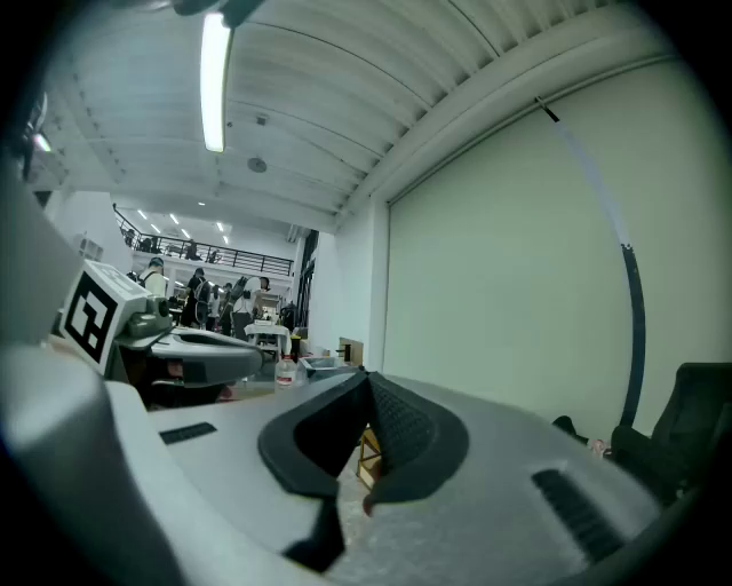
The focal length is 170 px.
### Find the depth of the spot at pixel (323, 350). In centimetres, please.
Approximately 254.5 centimetres.

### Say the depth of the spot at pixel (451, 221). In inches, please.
Approximately 48.2 inches.

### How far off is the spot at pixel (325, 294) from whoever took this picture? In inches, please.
Approximately 115.5 inches.

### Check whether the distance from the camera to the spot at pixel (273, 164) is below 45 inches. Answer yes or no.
No.

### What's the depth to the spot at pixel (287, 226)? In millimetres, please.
Approximately 6506 millimetres.

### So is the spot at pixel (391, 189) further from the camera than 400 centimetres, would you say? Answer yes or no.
No.

